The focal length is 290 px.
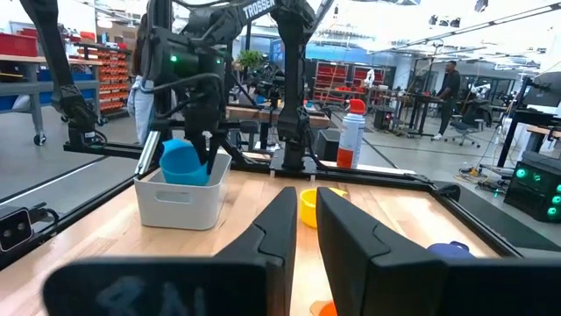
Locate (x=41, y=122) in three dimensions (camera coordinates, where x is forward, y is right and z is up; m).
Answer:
(2.908, -2.491, 0.343)

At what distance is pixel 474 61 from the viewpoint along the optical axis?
466.3cm

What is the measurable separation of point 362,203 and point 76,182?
251.8 centimetres

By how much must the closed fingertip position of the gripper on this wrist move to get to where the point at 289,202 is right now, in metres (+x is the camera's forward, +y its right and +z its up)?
(-0.015, -0.007, 0.003)

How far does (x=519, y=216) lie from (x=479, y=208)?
13.55 inches

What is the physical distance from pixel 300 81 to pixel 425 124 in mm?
5152

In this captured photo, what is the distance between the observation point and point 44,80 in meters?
2.954

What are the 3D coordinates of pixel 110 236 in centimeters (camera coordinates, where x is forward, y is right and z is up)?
(41.4, -25.2, -12.1)

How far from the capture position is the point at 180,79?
0.435 meters

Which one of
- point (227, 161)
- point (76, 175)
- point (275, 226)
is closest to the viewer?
point (275, 226)

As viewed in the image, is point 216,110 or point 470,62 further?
point 470,62

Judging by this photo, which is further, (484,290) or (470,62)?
(470,62)

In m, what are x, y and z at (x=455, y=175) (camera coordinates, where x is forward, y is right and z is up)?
(3.475, 2.191, -0.247)

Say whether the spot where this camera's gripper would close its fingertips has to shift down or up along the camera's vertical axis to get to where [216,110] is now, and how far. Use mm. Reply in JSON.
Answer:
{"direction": "up", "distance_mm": 91}

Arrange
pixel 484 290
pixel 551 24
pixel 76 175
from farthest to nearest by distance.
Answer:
1. pixel 551 24
2. pixel 76 175
3. pixel 484 290

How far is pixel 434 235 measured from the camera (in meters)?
0.511

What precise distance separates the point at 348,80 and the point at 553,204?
3.144m

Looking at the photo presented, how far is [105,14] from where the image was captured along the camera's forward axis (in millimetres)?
4077

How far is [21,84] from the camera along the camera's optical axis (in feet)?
8.605

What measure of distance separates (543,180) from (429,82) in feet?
8.734

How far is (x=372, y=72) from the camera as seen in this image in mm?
4740

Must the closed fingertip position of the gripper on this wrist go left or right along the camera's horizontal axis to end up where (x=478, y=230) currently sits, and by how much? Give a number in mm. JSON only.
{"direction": "right", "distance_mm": 369}

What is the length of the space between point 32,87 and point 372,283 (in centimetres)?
364.2

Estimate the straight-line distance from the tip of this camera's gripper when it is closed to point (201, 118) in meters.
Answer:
0.382

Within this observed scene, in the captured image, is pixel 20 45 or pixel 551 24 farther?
pixel 551 24

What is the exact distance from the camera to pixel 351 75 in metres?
4.780

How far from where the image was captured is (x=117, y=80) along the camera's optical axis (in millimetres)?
3727
